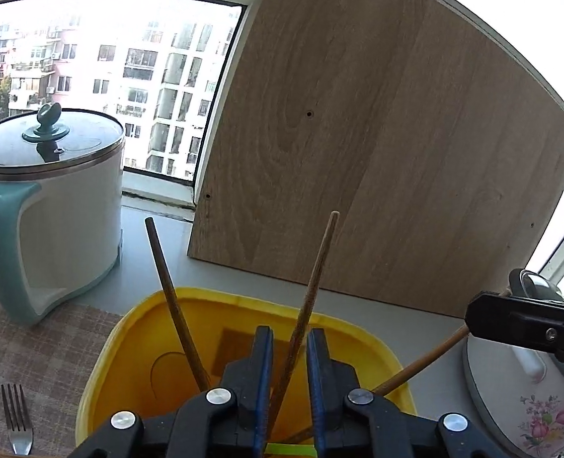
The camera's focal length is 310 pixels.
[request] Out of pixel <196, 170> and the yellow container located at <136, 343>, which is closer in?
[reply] That's the yellow container located at <136, 343>.
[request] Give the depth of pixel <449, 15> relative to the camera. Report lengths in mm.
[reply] I'd estimate 271 mm.
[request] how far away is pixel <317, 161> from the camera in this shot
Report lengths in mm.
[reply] Its depth is about 342 mm.
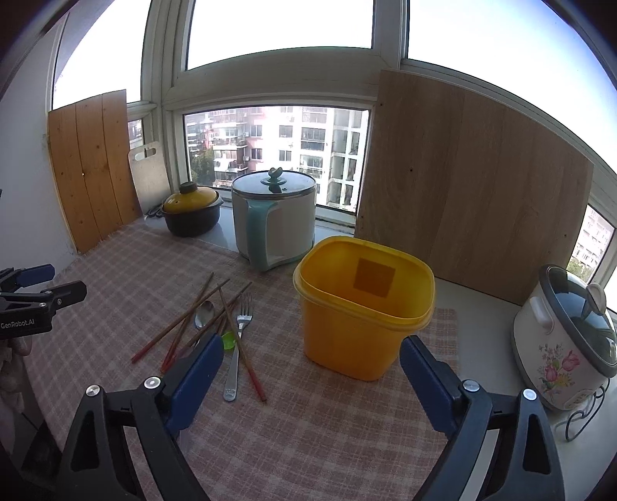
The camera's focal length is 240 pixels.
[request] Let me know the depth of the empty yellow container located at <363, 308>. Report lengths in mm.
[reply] 199 mm, roughly.
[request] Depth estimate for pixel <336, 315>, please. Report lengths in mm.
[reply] 217 mm from the camera.
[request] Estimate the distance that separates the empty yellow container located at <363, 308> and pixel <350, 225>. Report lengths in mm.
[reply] Somewhere around 445 mm.
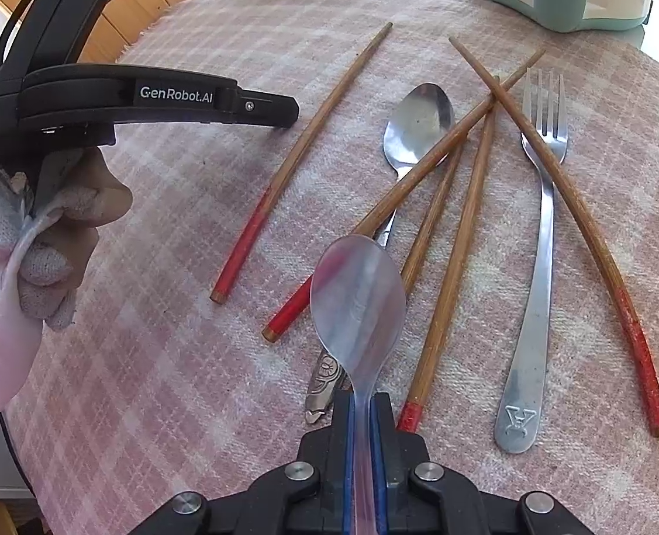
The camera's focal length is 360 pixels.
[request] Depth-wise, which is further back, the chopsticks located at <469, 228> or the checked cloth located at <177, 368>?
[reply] It's the checked cloth.
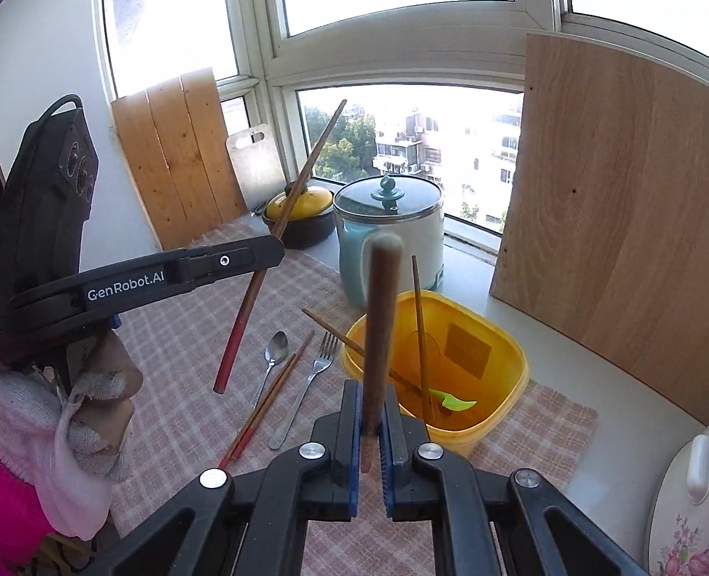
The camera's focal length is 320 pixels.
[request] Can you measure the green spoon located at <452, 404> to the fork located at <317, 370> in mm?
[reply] Estimated: 223 mm.
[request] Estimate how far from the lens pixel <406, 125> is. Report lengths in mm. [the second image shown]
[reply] Its depth is about 371 mm.
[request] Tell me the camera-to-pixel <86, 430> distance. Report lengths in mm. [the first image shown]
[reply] 74 mm or so.
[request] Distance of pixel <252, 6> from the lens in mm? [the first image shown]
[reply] It's 307 mm away.
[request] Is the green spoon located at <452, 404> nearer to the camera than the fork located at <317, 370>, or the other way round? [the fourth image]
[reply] The green spoon is nearer the lens.
